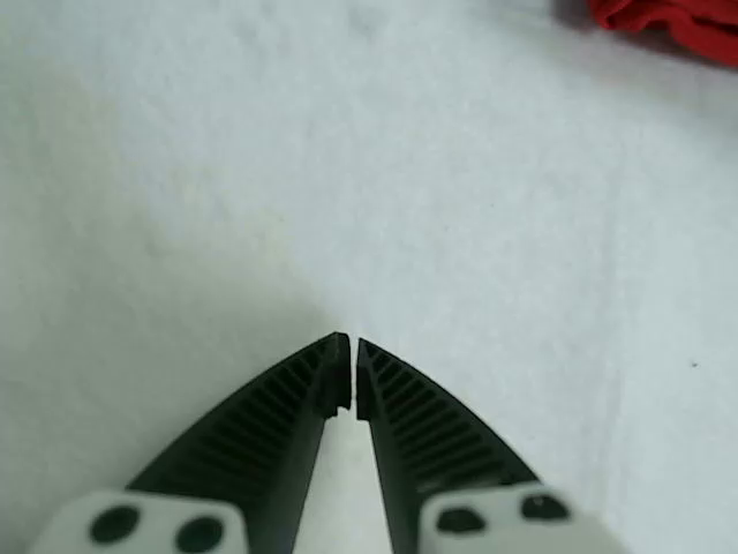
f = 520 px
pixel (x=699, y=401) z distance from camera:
14.5 cm
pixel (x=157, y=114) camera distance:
14.2 cm
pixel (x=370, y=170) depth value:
14.1 cm
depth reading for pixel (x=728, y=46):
15.1 cm
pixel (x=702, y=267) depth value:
14.7 cm
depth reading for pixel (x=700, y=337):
14.6 cm
